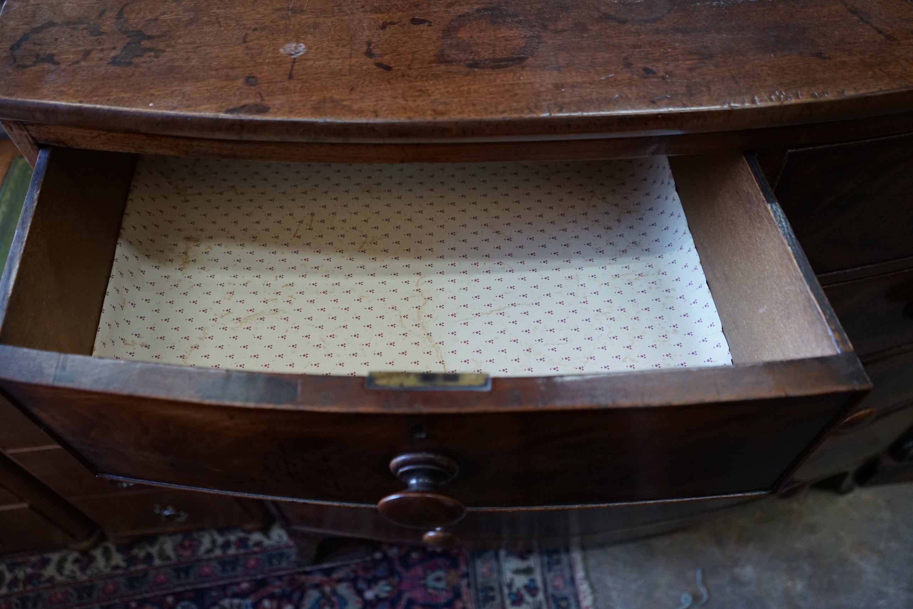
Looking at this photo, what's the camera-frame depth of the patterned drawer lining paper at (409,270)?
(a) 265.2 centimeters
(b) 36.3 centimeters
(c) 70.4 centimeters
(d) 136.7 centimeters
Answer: c
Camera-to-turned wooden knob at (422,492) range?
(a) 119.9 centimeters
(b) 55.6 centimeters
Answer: b
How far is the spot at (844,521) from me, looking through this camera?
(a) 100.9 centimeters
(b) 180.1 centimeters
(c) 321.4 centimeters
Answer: a
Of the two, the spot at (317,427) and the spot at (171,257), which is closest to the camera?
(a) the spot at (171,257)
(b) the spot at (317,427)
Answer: b
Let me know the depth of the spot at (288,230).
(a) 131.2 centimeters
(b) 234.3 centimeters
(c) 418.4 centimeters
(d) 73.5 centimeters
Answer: d
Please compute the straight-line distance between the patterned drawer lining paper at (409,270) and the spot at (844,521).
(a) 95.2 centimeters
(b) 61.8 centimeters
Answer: b
